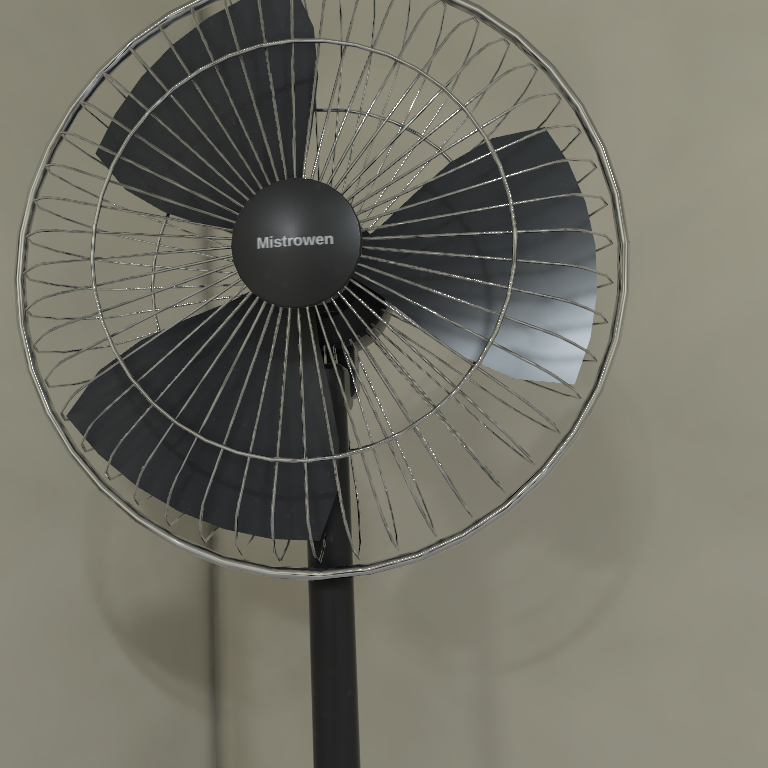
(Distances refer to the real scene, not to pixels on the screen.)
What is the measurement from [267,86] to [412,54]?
0.687 meters

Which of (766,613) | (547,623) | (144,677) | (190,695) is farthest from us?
(190,695)

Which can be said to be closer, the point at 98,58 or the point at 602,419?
the point at 602,419

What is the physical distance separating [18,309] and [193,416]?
14.6cm

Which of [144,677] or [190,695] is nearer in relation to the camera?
[144,677]

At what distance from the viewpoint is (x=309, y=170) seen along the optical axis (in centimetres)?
108.0

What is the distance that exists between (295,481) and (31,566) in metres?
0.758

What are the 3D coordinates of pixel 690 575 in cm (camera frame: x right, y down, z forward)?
(37.8, 23.6, 69.8)

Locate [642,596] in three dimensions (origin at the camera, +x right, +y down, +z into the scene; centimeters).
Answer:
(33.2, 27.3, 72.7)

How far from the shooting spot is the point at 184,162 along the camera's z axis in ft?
1.321

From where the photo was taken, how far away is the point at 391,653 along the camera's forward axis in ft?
3.071

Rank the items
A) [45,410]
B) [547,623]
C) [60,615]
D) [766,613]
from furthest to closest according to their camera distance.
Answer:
[60,615] → [547,623] → [766,613] → [45,410]

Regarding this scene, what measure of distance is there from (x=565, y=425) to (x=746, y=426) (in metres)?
0.213

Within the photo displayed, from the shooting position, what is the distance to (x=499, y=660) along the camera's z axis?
831mm

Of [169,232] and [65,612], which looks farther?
[169,232]

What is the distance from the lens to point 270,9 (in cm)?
38.3

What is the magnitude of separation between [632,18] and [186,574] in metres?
1.201

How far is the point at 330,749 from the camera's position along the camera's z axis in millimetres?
380

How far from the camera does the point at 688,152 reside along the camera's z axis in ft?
2.351

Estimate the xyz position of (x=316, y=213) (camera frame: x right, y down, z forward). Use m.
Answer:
(-0.040, -0.102, 0.337)

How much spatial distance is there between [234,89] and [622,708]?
824 millimetres

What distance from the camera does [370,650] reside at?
3.149 feet

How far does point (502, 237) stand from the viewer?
375mm
